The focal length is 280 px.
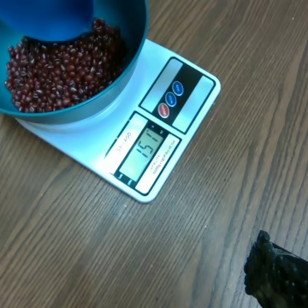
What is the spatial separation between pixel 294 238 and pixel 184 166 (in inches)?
4.76

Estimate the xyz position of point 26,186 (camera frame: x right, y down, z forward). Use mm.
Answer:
(-134, 35, 280)

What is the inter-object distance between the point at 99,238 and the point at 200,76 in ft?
0.639

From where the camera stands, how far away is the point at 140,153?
0.274 m

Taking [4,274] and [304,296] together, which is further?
[4,274]

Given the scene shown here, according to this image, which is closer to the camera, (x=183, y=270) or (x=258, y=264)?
(x=258, y=264)

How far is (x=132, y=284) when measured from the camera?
25.8 cm

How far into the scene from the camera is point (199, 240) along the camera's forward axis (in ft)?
0.888

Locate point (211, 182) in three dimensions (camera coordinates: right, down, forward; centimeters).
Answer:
(5.6, 2.9, 28.6)

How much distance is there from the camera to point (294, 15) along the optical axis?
0.340m

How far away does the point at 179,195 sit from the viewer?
282 mm

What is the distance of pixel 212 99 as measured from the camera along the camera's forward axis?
0.966 ft

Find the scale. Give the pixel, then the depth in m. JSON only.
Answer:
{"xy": [176, 81], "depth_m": 0.294}

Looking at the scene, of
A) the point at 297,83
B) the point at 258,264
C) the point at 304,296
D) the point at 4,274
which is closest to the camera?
the point at 304,296

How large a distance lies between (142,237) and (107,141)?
10.0cm

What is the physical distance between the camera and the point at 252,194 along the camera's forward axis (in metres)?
0.284

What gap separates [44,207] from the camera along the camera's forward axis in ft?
0.901

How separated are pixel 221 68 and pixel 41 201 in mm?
243
